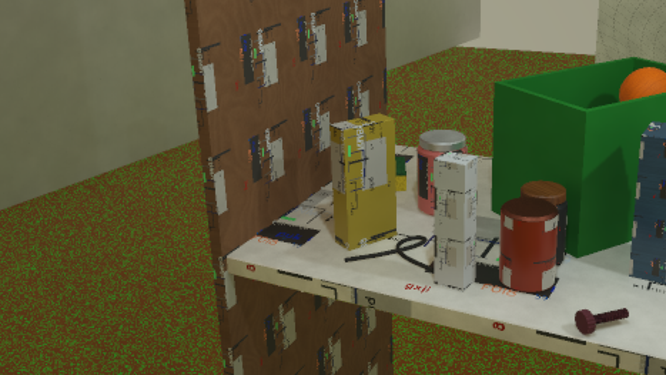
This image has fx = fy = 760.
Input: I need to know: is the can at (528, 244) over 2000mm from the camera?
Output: no
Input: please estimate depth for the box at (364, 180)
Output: roughly 1130mm
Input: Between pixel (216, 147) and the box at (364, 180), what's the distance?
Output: roughly 222mm
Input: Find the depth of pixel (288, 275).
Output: roughly 1111mm
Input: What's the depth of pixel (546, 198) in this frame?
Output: roughly 1036mm
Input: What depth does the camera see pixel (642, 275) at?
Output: roughly 1035mm
